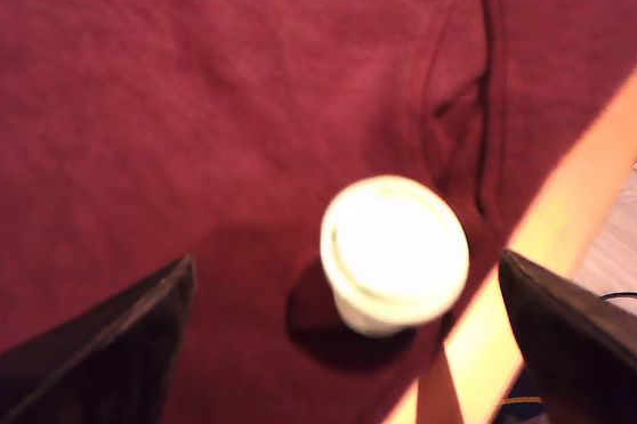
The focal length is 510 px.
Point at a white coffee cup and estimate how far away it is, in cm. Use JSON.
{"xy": [394, 253], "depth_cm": 12.2}
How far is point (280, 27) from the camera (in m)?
0.21
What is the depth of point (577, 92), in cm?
19.2
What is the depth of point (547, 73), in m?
0.19
